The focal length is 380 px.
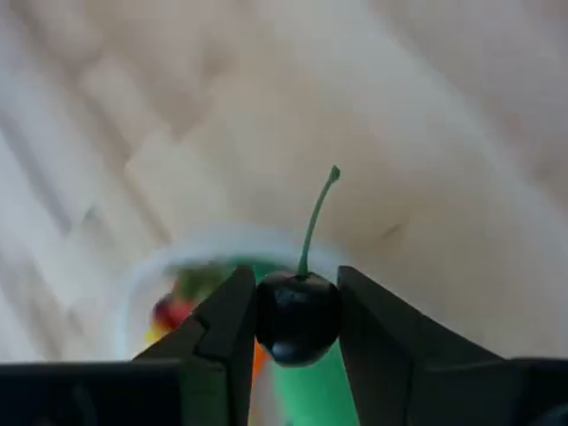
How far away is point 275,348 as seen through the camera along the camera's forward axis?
98 millimetres

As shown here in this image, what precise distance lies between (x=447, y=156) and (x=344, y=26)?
105 millimetres

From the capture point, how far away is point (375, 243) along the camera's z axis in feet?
0.793

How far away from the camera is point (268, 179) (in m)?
0.270

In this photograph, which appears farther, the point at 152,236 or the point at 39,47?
the point at 39,47

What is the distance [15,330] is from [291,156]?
34.5cm

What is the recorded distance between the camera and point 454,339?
0.222 ft

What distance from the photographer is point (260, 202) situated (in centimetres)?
27.2

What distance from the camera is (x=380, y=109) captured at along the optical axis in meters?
0.239

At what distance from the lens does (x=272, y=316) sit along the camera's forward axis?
0.318 ft

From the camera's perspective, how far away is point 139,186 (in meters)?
0.320

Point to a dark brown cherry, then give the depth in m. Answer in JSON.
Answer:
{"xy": [298, 320], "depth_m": 0.096}

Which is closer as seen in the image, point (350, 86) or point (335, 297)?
point (335, 297)

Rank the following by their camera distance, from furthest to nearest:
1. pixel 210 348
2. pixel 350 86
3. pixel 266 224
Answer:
pixel 266 224 > pixel 350 86 > pixel 210 348

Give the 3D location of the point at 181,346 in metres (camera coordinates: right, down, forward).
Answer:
(-0.017, 0.022, 0.061)

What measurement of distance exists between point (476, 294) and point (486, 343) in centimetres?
2.8

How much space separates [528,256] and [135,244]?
0.911 ft

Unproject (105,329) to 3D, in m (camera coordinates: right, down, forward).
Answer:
(-0.157, 0.103, 0.327)
